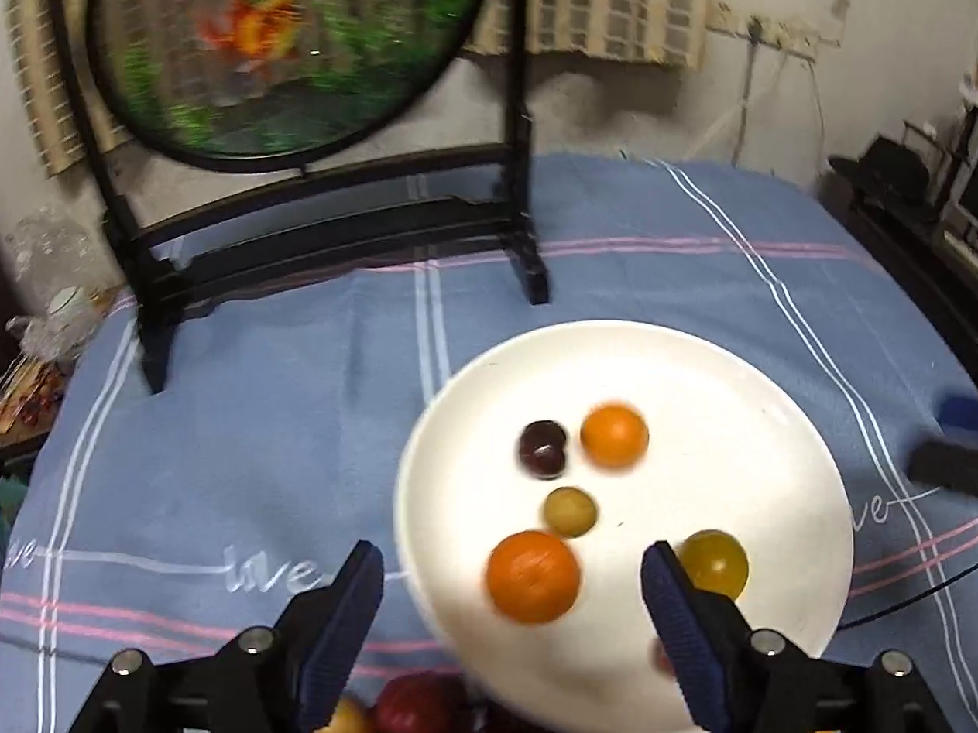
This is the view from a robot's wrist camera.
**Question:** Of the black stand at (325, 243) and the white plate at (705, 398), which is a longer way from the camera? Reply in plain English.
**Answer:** Between the black stand at (325, 243) and the white plate at (705, 398), the more distant from the lens is the black stand.

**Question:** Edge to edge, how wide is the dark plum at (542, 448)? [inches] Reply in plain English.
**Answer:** The physical width of the dark plum at (542, 448) comes out to 1.0 in.

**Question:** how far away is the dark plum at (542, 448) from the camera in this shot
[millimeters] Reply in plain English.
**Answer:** The dark plum at (542, 448) sits 256 mm from the camera.

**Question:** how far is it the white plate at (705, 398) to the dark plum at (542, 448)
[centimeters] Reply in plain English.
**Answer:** The estimated distance from the dark plum at (542, 448) to the white plate at (705, 398) is 12.3 cm.

